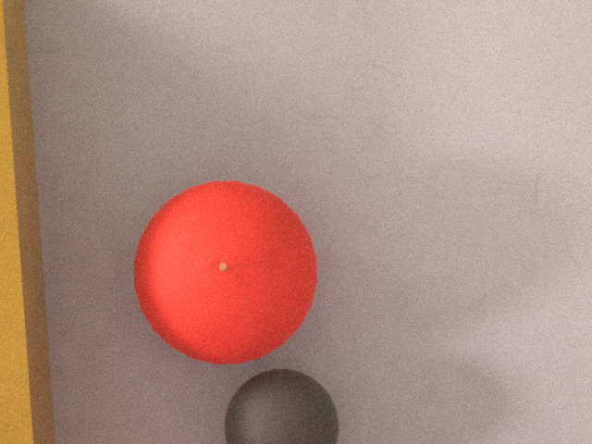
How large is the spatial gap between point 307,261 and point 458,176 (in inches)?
3.26

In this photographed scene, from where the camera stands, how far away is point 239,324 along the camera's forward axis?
79.6cm

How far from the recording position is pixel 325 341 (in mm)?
853

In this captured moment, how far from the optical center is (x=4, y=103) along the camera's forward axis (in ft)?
2.572

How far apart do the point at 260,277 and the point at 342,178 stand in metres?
0.080

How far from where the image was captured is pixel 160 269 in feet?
2.622

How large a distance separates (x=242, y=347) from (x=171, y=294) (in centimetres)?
3.3

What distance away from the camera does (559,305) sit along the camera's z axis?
0.855 m

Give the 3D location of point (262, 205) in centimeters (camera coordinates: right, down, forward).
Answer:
(-1.2, -0.6, 80.5)

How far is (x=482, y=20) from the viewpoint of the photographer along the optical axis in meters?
0.863

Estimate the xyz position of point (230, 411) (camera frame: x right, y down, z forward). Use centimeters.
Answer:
(-2.4, 7.0, 82.1)

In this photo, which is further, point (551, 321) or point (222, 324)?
point (551, 321)

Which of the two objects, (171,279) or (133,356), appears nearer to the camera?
(171,279)

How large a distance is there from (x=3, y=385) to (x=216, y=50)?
16.6 centimetres

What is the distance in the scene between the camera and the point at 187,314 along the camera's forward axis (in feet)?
2.613

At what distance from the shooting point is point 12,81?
0.799 metres
